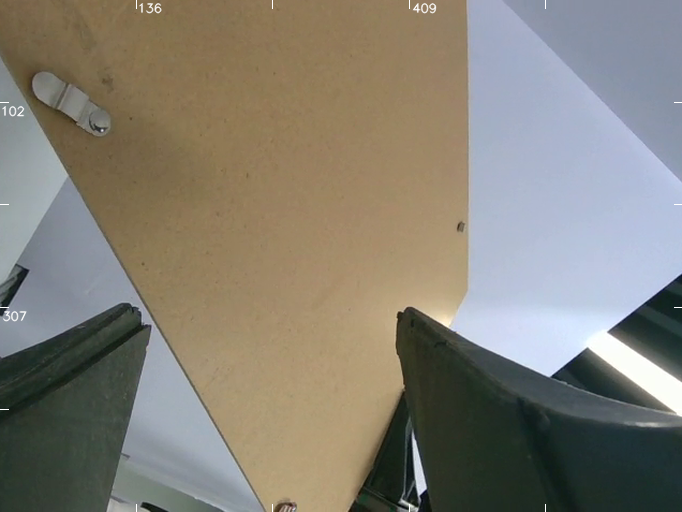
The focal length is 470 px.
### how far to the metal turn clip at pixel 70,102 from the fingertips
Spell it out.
Eighty-two millimetres.

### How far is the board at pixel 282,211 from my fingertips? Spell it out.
Sixty-six millimetres.

